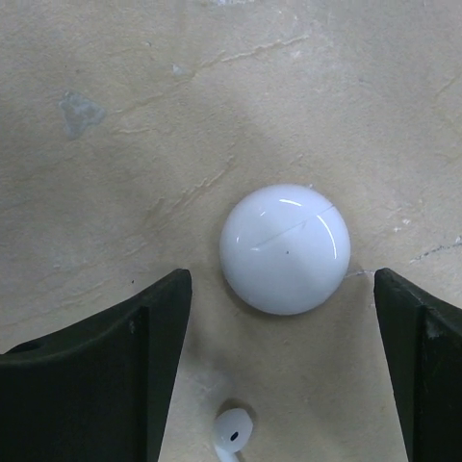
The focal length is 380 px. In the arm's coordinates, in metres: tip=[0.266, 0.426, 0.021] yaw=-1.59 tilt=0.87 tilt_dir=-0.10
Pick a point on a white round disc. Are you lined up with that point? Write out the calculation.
White round disc: pixel (284, 247)
Where the gripper would land if lowered vertically: (282, 276)
Offset right in the image ≈ 0.000 m
Offset up in the image ≈ 0.012 m
Image right, in the arm's axes = (cos(yaw), sin(yaw)) = (cos(-1.59), sin(-1.59)) = (-0.019, -1.000)
Image up, in the arm's axes = (-sin(yaw), cos(yaw)) = (1.000, -0.019)
Move = offset right × image right + offset up × image up = 0.000 × (-0.019, -1.000) + 0.012 × (1.000, -0.019) = (0.012, 0.000) m
Target = tip + move = (0.266, 0.426) + (0.012, 0.000) = (0.278, 0.426) m
Distance to move = √(0.012² + 0.000²) = 0.012 m
Lined up (within 0.02 m)? 0.012 < 0.02, so yes
